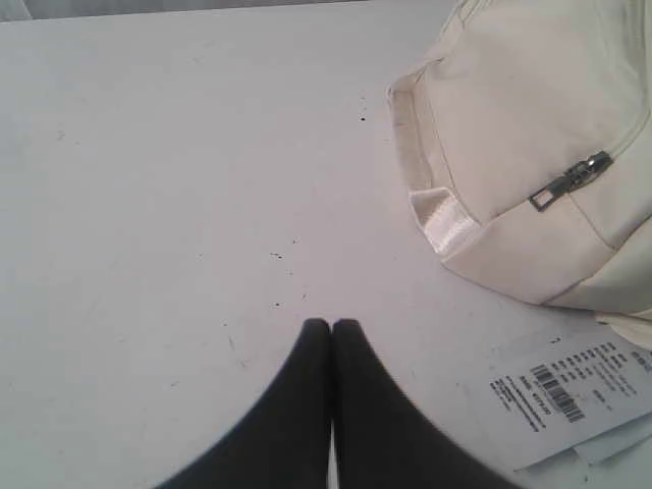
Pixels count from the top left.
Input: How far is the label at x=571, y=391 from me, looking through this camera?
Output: 178 mm
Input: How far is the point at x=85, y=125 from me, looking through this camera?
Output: 331 mm
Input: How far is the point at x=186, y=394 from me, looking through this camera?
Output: 175 mm
